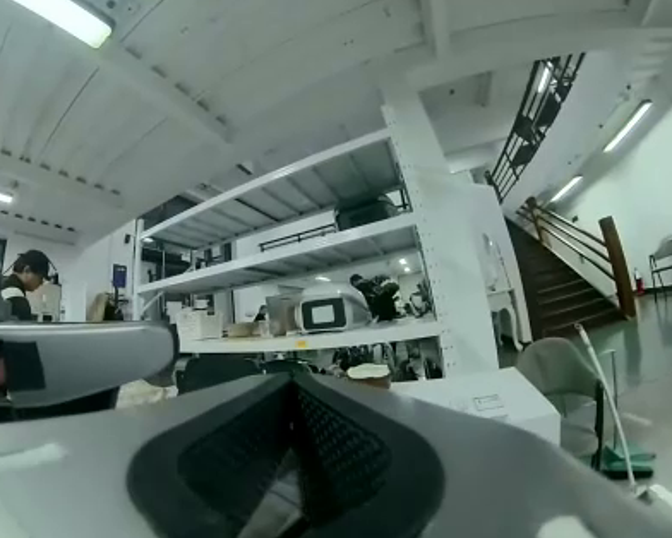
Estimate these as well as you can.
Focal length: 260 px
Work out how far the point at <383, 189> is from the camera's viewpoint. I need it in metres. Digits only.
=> 1.661
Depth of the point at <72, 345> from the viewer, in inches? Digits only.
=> 2.7
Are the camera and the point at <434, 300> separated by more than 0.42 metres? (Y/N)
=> Y
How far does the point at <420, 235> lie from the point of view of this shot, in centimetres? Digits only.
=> 98.5
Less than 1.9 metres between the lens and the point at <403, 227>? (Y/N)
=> Y
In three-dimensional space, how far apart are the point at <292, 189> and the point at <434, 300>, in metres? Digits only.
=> 0.975
